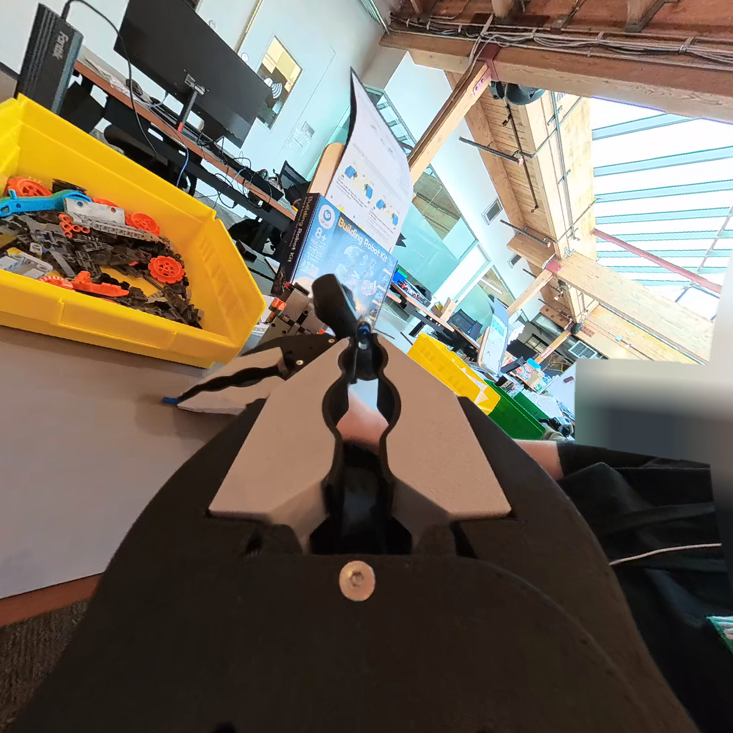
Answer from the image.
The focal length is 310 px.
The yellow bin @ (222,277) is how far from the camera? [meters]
0.39
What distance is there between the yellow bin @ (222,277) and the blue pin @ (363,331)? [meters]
0.32
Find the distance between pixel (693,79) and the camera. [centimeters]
198
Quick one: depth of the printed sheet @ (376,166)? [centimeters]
79
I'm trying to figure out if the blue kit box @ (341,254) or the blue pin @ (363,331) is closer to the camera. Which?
blue pin
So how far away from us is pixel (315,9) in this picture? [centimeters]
346
